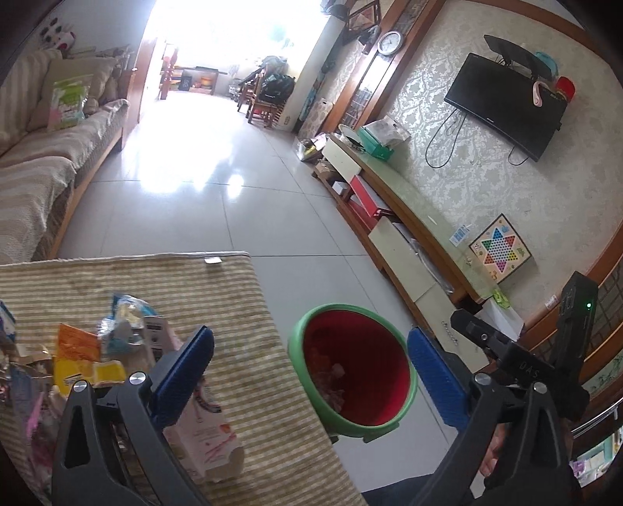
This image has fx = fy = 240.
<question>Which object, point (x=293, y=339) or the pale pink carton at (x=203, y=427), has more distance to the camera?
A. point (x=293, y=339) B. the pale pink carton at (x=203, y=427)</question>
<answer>A</answer>
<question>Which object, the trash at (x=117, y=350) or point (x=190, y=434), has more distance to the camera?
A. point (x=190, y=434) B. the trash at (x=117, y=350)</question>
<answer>B</answer>
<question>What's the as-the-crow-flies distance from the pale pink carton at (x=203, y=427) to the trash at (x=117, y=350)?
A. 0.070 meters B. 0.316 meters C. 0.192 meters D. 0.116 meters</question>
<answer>D</answer>
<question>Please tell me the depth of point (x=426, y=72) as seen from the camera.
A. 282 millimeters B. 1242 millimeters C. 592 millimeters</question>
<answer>B</answer>
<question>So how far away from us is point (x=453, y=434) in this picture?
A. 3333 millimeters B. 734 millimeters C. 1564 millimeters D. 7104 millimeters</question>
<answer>B</answer>
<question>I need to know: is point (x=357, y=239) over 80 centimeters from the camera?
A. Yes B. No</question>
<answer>A</answer>
